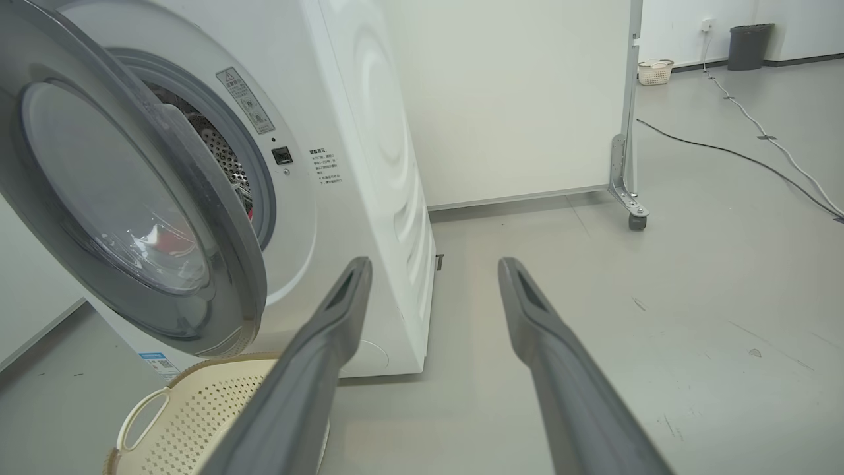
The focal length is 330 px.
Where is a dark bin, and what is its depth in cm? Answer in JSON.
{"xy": [748, 37], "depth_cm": 203.7}
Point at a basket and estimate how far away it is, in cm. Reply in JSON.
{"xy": [655, 68], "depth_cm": 207.6}
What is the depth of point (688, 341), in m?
0.56
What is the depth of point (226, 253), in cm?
28.8
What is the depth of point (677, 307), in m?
0.63
